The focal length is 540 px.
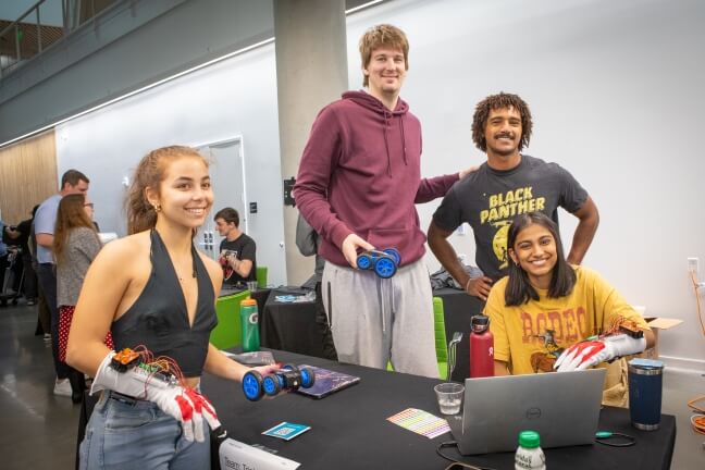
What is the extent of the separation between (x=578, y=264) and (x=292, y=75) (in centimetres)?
311

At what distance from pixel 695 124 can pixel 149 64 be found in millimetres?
6492

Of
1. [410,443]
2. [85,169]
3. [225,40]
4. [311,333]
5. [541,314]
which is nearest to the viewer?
[410,443]

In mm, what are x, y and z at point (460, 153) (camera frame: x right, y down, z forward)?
(1006, -753, 5047)

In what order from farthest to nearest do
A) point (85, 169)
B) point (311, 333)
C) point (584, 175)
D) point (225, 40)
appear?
1. point (85, 169)
2. point (225, 40)
3. point (584, 175)
4. point (311, 333)

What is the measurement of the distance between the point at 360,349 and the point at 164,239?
831 mm

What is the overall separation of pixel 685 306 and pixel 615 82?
174cm

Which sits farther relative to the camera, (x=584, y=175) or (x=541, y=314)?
(x=584, y=175)

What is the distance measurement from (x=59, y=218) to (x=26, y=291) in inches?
258

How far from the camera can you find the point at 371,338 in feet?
6.27

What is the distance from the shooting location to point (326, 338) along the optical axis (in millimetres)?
2314

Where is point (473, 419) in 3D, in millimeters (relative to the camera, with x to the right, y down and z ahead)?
(260, 396, 1166)

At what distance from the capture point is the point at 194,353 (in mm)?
1394

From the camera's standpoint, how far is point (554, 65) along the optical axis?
14.4 feet

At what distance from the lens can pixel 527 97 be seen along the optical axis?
179 inches

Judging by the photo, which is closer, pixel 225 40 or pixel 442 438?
pixel 442 438

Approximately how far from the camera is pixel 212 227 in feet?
25.2

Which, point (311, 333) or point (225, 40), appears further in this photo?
point (225, 40)

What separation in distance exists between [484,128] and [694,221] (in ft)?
8.20

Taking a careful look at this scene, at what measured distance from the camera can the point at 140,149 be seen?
354 inches

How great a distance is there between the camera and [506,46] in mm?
4641

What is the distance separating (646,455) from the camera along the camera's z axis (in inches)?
46.3

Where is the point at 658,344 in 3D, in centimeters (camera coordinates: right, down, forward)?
(227, 81, 403)
